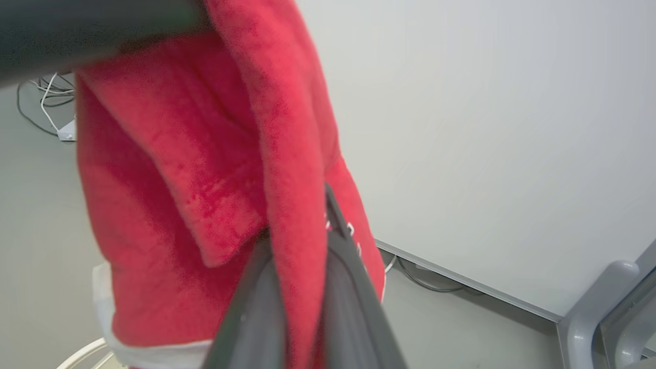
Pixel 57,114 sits 108.4 cm from the camera.
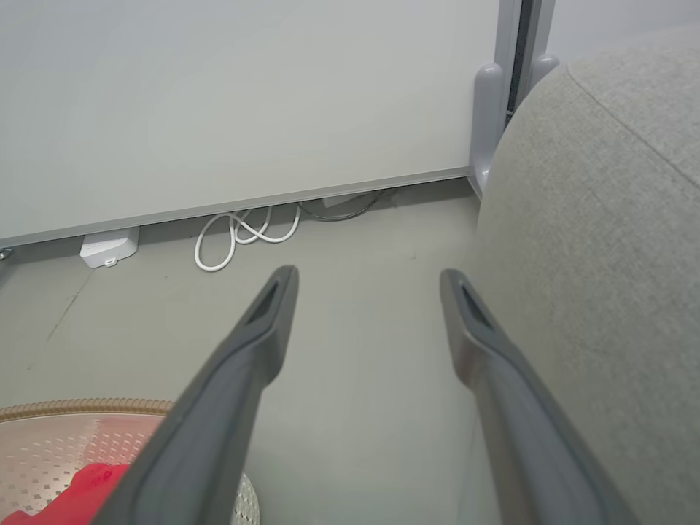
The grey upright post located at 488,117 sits 52.4 cm from the camera.
